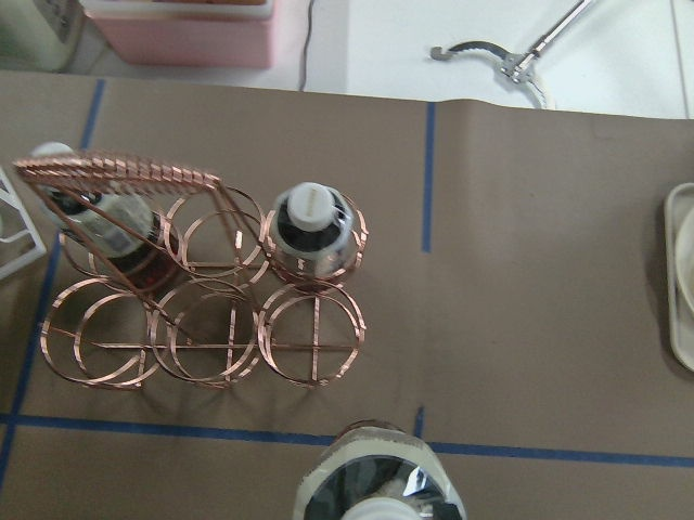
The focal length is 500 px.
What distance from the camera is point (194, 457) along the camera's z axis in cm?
49.1

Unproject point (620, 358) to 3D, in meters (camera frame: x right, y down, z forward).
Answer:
(0.290, 0.101, 0.534)

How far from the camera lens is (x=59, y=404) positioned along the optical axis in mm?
500

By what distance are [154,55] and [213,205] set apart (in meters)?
0.29

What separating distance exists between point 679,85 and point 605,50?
12.2 cm

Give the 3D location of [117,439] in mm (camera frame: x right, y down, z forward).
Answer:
(-225, 173, 493)

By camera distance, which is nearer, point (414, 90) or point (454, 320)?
point (454, 320)

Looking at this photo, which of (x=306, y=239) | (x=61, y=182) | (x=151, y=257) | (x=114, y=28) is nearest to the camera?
(x=61, y=182)

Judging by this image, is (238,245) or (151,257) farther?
(238,245)

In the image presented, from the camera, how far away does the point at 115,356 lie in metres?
0.52

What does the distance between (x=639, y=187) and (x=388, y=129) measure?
30.2 centimetres

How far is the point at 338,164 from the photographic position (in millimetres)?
585

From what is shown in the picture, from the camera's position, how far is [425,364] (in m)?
0.53

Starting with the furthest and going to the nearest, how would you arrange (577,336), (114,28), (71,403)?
(114,28) → (577,336) → (71,403)

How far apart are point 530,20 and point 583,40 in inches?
3.40

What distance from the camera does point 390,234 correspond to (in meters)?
0.56

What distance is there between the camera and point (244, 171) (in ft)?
1.90

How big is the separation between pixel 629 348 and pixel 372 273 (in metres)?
0.28

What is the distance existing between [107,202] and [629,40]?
78.7 centimetres

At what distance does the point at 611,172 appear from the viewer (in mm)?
596

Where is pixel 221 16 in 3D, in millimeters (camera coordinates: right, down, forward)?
(-157, -307, 628)

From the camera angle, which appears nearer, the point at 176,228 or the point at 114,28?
the point at 176,228

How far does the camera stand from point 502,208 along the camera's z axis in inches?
22.71
